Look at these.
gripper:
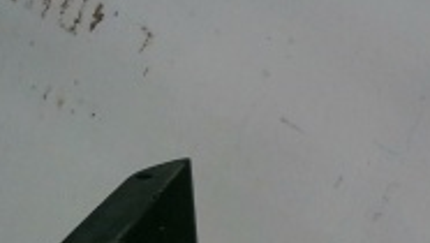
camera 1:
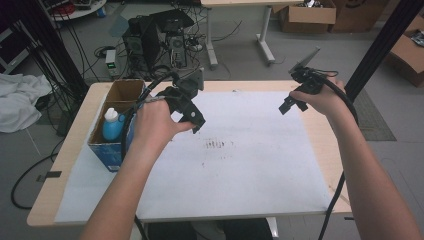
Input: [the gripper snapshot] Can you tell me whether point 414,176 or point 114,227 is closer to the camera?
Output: point 114,227
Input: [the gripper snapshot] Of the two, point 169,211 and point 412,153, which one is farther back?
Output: point 412,153
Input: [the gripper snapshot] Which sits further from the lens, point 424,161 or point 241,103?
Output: point 241,103
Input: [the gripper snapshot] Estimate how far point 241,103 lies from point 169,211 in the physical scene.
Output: 19.3 cm
